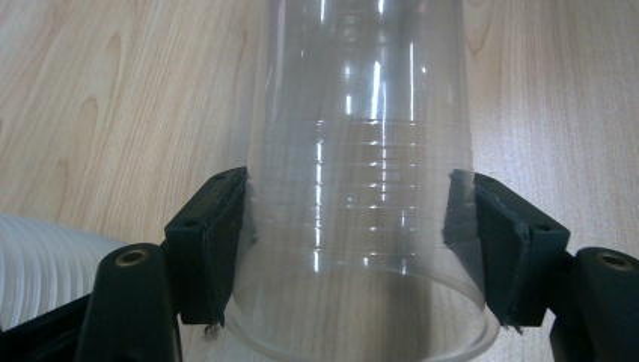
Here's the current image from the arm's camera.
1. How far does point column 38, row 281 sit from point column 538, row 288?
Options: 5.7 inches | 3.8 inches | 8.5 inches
5.7 inches
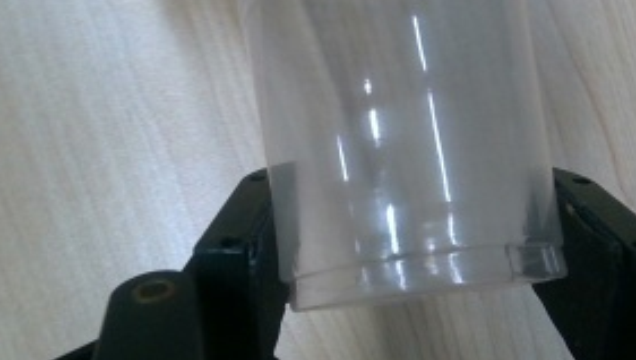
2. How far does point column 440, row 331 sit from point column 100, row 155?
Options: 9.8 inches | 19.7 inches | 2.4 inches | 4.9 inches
4.9 inches
